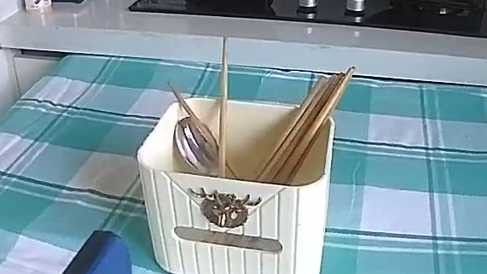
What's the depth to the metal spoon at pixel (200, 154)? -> 50.7 cm
